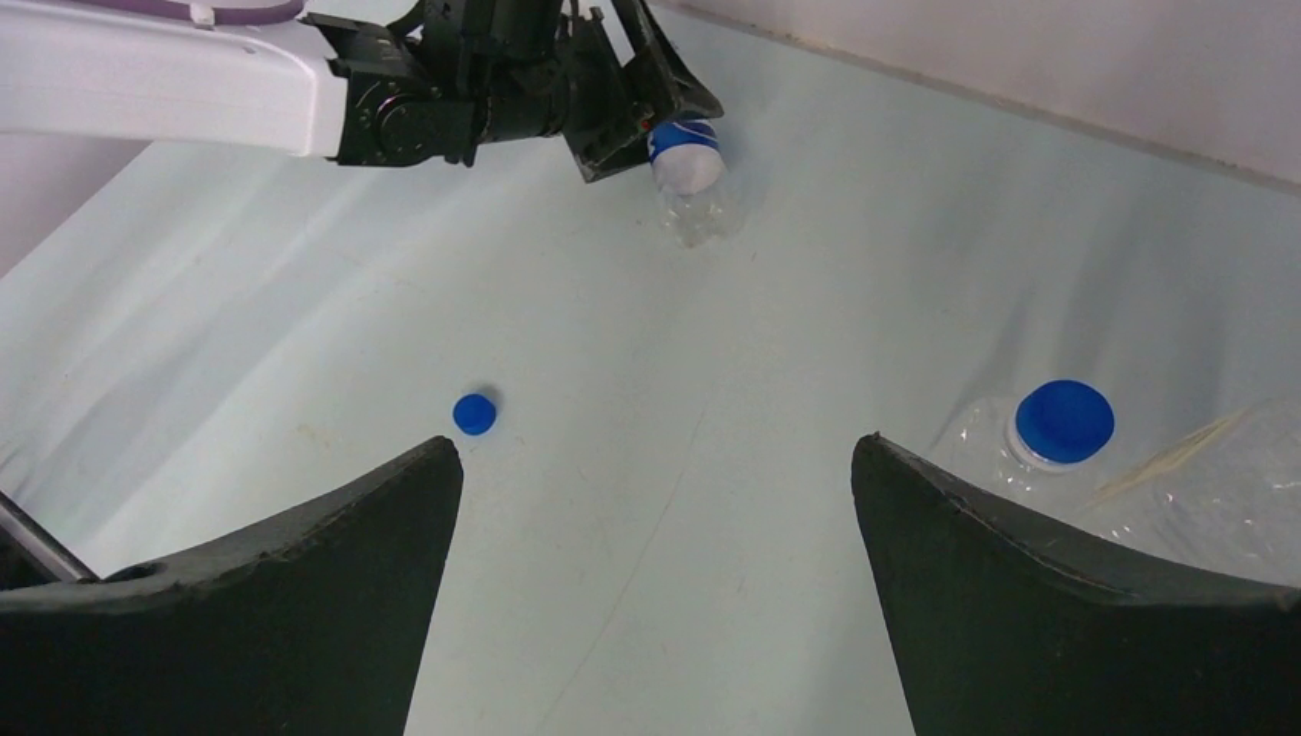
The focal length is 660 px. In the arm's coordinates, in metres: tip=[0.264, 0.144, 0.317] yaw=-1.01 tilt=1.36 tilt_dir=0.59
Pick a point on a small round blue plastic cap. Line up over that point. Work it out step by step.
Small round blue plastic cap: at (1063, 413)
Where the gripper would land: (717, 614)
Error right in the image ≈ 0.139 m
Error up in the image ≈ 0.043 m
Image right, in the arm's axes = (cos(yaw), sin(yaw)) = (cos(-1.01), sin(-1.01)) = (0.532, -0.847)
Image up, in the arm's axes = (-sin(yaw), cos(yaw)) = (0.847, 0.532)
Move = error right · image right + error up · image up = 0.139 · (0.532, -0.847) + 0.043 · (0.847, 0.532) = (0.110, -0.095) m
Target = tip + move = (0.264, 0.144) + (0.110, -0.095) = (0.374, 0.049) m
Distance to move = √(0.110² + (-0.095)²) = 0.145 m
Lined up before moving (within 0.02 m)? 0.145 ≥ 0.02, so no
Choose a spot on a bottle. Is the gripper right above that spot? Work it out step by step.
Bottle: at (697, 203)
Where the gripper would land: (717, 614)
Error right in the image ≈ -0.003 m
Error up in the image ≈ 0.324 m
Image right, in the arm's axes = (cos(yaw), sin(yaw)) = (cos(-1.01), sin(-1.01)) = (0.532, -0.847)
Image up, in the arm's axes = (-sin(yaw), cos(yaw)) = (0.847, 0.532)
Move = error right · image right + error up · image up = -0.003 · (0.532, -0.847) + 0.324 · (0.847, 0.532) = (0.273, 0.175) m
Target = tip + move = (0.264, 0.144) + (0.273, 0.175) = (0.537, 0.319) m
Distance to move = √(0.273² + 0.175²) = 0.324 m
Lined up (within 0.02 m)? 0.324 ≥ 0.02, so no
